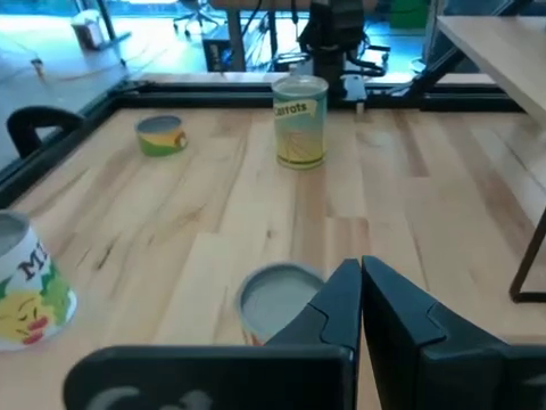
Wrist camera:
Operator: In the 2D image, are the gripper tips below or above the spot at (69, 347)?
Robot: above
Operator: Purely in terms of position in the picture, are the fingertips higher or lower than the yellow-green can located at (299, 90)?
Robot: lower
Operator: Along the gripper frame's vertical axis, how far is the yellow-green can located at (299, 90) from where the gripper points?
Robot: up: 3.8 cm
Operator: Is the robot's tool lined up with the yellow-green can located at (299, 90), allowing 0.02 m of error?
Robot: no
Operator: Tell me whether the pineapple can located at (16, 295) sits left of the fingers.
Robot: yes
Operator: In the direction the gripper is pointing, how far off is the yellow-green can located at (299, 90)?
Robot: 35.4 cm
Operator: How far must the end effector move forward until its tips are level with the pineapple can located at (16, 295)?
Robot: 11.7 cm
